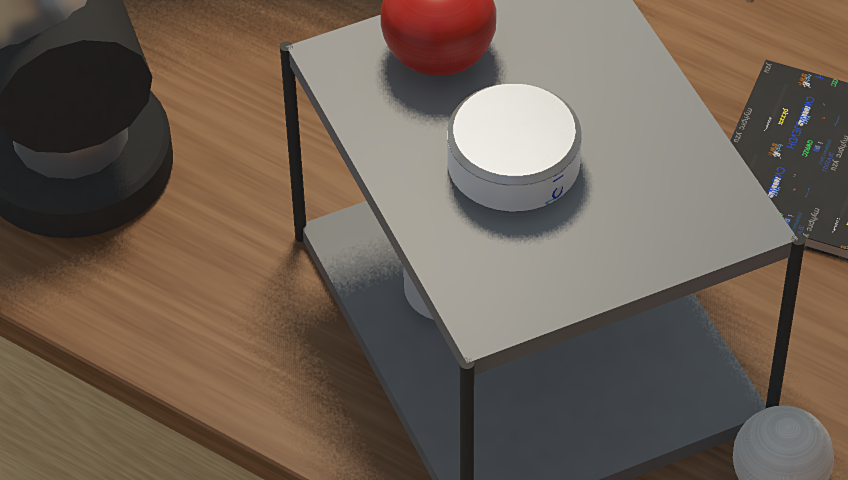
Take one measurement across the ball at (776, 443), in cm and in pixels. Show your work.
Actual size ≈ 6.3 cm
Edges: (734, 443), (831, 443)
Size in pixels = 831 - 734 = 97 px
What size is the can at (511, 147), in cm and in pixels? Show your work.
Actual size ≈ 8.4 cm
Edges: (447, 147), (580, 147)
Size in pixels = 580 - 447 = 133 px
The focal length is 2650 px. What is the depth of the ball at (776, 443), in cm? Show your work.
Depth = focal length · actual size / size in pixels = 2650 · 6.3 / 97 = 172.1 cm
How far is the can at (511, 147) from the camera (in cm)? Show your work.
Depth = focal length · actual size / size in pixels = 2650 · 8.4 / 133 = 167.4 cm
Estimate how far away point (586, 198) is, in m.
1.680
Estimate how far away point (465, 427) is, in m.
1.647
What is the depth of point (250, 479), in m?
2.810
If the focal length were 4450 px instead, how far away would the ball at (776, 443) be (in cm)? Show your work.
Depth = focal length · actual size / size in pixels = 4450 · 6.3 / 97 = 289.0 cm
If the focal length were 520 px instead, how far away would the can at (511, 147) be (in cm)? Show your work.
Depth = focal length · actual size / size in pixels = 520 · 8.4 / 133 = 32.8 cm
